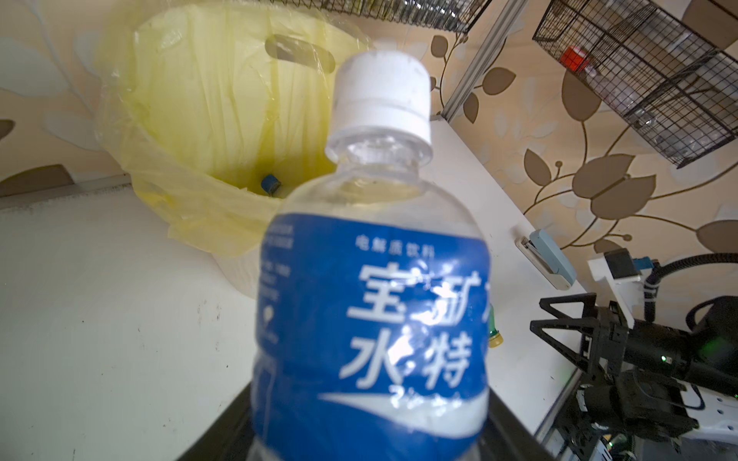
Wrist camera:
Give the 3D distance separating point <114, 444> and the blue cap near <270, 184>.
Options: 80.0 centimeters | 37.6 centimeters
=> 37.6 centimeters
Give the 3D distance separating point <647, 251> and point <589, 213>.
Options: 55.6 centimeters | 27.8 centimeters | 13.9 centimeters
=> 13.9 centimeters
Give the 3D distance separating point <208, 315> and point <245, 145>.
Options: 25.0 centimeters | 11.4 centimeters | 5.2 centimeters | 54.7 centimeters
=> 25.0 centimeters
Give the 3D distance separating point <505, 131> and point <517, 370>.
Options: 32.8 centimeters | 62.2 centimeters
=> 62.2 centimeters
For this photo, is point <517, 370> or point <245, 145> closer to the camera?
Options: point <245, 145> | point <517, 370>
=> point <245, 145>
